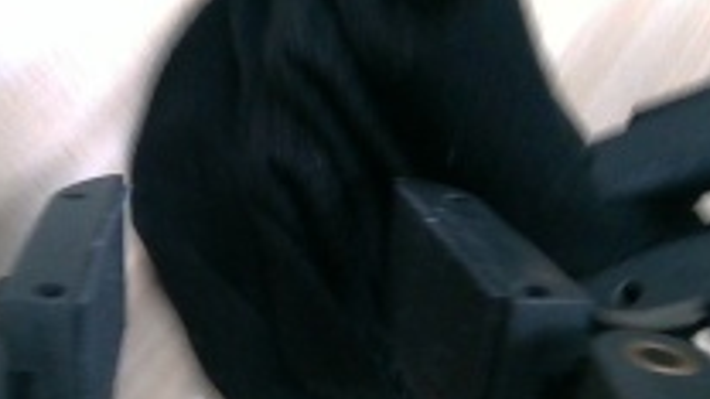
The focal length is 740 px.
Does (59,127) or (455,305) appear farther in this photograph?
(59,127)

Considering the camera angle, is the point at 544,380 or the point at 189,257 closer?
the point at 544,380

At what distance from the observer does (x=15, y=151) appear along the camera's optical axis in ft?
0.387

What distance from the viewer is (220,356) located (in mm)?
121

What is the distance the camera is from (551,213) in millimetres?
114

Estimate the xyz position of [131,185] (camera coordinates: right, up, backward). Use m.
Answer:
(-0.038, 0.002, -0.122)

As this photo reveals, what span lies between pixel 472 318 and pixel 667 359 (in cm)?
1.7

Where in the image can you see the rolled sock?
(319,155)

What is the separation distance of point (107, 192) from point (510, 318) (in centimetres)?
5.1

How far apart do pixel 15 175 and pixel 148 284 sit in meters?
0.029

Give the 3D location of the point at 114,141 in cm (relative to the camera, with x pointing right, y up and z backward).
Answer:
(-4.3, 1.0, -12.8)

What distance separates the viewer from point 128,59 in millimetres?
133

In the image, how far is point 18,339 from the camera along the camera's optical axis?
65mm

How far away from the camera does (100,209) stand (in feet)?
0.282

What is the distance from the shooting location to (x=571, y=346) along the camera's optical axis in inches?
2.84

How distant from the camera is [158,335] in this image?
0.120 metres

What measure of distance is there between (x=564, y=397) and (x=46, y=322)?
0.049m
